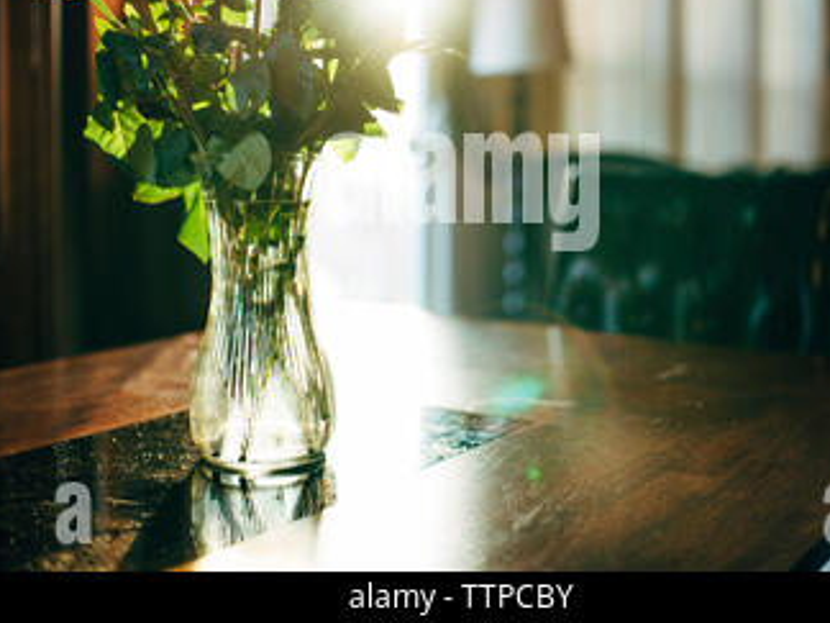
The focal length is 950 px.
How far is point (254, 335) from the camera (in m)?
0.841
